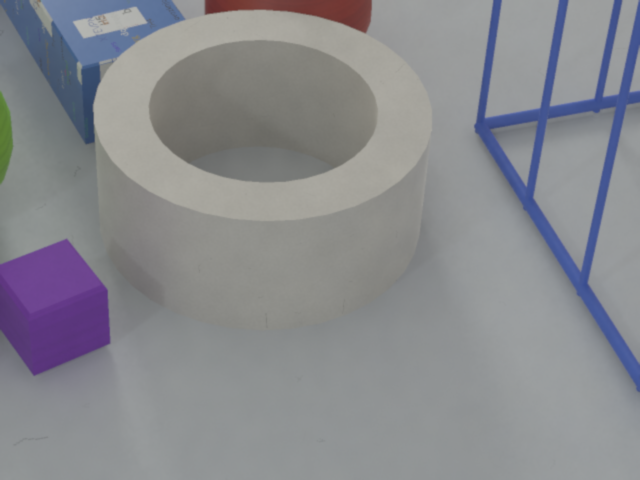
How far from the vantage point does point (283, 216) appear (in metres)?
0.513

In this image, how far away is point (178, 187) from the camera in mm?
521

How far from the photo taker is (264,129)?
1.993 feet

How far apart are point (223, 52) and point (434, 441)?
16.0 cm

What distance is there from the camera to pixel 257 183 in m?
0.524

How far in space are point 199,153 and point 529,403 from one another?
0.520ft

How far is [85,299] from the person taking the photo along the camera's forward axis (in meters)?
0.515

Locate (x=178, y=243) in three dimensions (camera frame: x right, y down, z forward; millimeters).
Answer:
(-45, 1, 526)

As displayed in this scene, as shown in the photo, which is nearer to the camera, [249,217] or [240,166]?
[249,217]

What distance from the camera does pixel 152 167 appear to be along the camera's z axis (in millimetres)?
527

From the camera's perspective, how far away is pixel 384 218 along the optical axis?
1.750 ft

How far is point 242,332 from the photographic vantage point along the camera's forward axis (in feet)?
1.781

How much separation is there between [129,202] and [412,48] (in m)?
0.176

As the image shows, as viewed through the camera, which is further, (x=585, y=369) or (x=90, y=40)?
(x=90, y=40)

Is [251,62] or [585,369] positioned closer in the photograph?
[585,369]

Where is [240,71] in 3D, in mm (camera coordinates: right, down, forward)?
(-28, -59, 588)

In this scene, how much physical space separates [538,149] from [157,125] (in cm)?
13.1

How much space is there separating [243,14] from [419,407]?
0.160 metres

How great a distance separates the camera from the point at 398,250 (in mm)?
554

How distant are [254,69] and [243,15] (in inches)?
0.78

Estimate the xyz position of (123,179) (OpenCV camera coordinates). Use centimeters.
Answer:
(-6.2, -1.9, 52.7)
